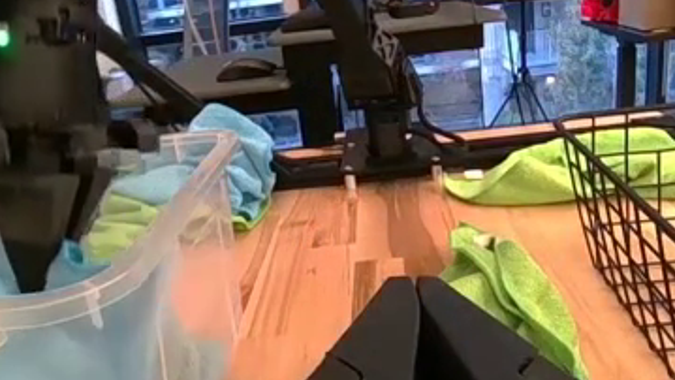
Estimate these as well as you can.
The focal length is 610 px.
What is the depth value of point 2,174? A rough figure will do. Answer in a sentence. The camera is separated from point 2,174 by 31 centimeters.
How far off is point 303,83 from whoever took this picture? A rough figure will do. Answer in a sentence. In this image, the depth of point 303,83 is roughly 118 centimeters.
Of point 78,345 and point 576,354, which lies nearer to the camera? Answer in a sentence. Of point 78,345 and point 576,354, the camera is closer to point 78,345.
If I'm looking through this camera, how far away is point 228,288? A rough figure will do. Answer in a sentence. The distance from the camera to point 228,288 is 43 centimeters.
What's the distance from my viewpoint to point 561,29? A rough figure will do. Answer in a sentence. In this image, the depth of point 561,29 is roughly 352 centimeters.
